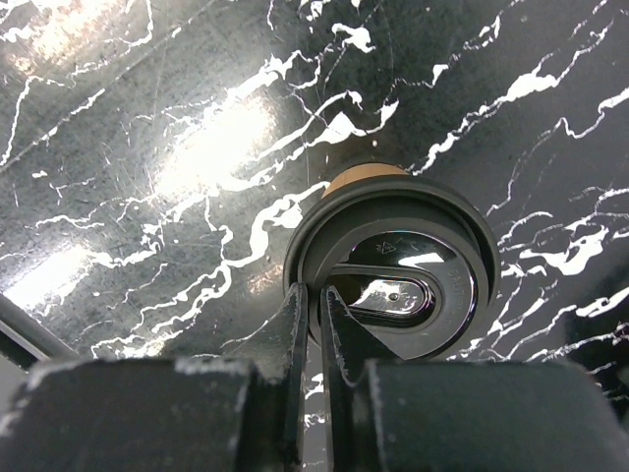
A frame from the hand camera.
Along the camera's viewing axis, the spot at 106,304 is 27.2 centimetres out.
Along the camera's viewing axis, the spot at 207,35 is 20.0 centimetres out.
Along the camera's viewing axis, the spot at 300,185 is 23.7 centimetres out.
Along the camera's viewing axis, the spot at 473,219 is 14.3 centimetres out.
